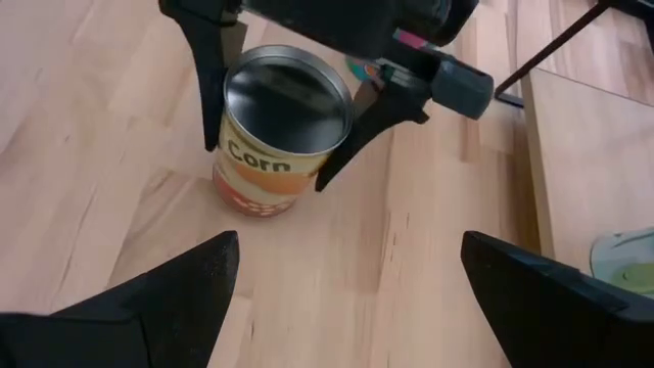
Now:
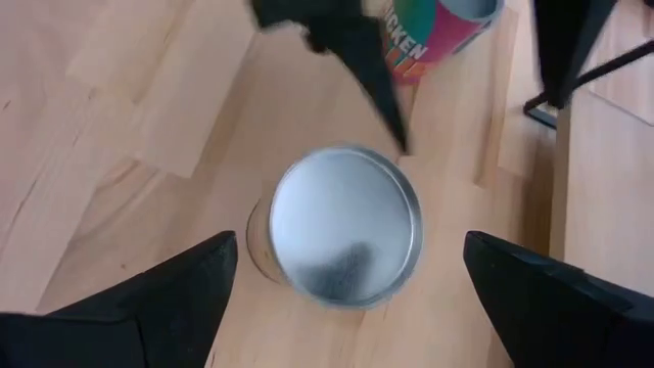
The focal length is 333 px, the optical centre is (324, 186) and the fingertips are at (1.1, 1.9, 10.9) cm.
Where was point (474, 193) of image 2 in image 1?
[463, 169]
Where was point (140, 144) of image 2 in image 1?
[172, 157]
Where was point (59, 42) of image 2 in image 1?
[101, 86]
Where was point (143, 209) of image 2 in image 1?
[180, 208]
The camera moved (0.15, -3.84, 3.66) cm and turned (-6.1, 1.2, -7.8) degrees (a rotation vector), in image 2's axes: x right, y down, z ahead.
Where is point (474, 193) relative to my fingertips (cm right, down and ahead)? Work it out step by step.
In image 1: (463, 169)
Lens distortion: small
Without the rotation = (463, 169) rotated by (6.1, -1.2, 7.8) degrees = (459, 152)
Shift in y = 152 - 193 = -41 px
Pixels from centre = 152 - 186 = -34 px
Depth = (focal length * move down - pixels from centre * move ahead) / shift = (333 * (-3.84) - (-34) * 3.66) / (-41) = (-1278.72 - (-124.44)) / (-41) = -1154.28 / (-41) = 28.2 cm
Right of the camera ≈ 12.9 cm
Down from the camera ≈ 0.6 cm
From the fingertips = (right, down, depth) - fingertips = (12.9, 0.6, 28.2) - (1.1, 1.9, 10.9) = (11.8, -1.3, 17.3) cm
Between the fingers? no
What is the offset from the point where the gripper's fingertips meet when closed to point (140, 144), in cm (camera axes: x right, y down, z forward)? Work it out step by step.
In image 1: (172, 157)
Lens distortion: small
Without the rotation = (172, 157) rotated by (6.1, -1.2, 7.8) degrees = (169, 99)
Shift in y = 99 - 144 = -45 px
Pixels from centre = 99 - 186 = -87 px
Depth = (focal length * move down - pixels from centre * move ahead) / shift = (333 * (-3.84) - (-87) * 3.66) / (-45) = (-1278.72 - (-318.42)) / (-45) = -960.3 / (-45) = 21.3 cm
Right of the camera ≈ -11.9 cm
Down from the camera ≈ -2.7 cm
From the fingertips = (right, down, depth) - fingertips = (-11.9, -2.7, 21.3) - (1.1, 1.9, 10.9) = (-13.0, -4.6, 10.4) cm
Between the fingers? no
